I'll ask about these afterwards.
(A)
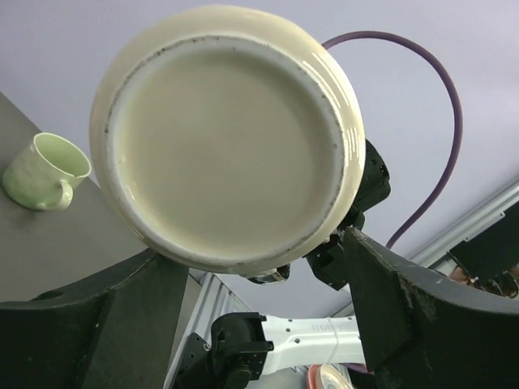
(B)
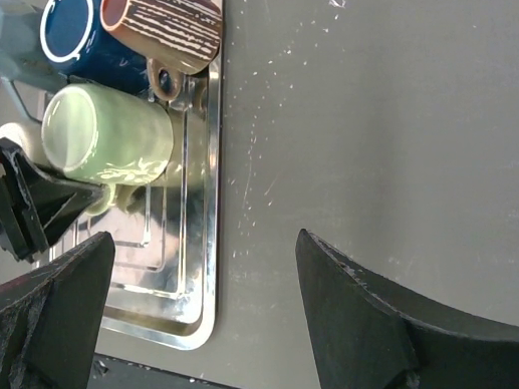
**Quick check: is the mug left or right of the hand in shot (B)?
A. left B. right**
A

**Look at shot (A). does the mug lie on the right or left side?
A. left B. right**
A

